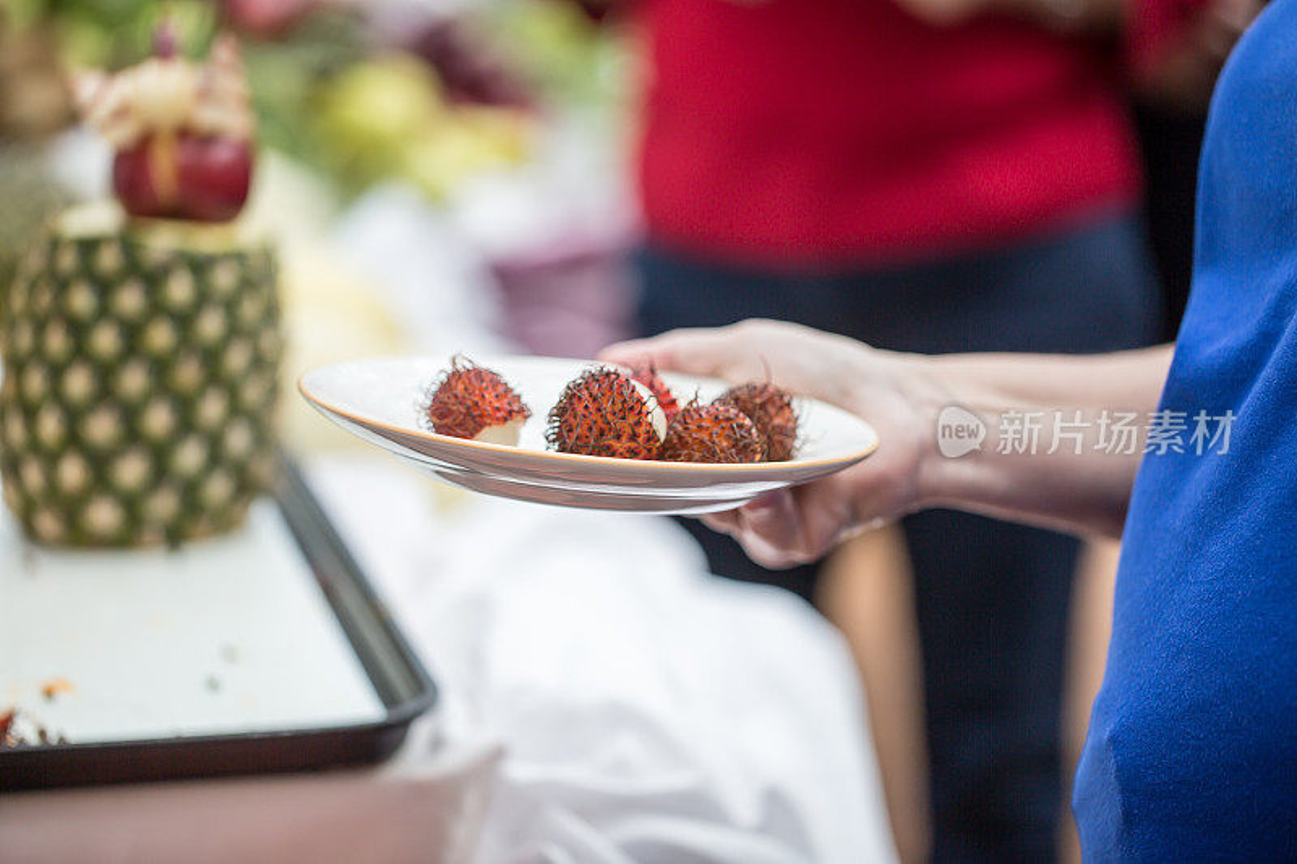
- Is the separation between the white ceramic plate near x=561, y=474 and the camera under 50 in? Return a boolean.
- True
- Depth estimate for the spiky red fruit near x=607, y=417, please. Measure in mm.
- 710 mm.
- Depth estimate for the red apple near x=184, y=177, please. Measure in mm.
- 933 mm.
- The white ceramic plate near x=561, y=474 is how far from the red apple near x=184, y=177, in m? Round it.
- 0.37 m.
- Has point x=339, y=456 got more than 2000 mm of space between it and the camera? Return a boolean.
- False
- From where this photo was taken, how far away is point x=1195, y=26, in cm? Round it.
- 127 cm.
